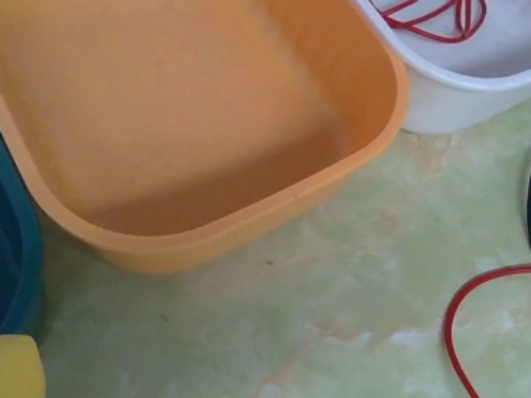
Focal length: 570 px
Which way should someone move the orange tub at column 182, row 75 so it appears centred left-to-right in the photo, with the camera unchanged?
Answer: right
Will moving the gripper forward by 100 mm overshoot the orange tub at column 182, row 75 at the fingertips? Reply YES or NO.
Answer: NO
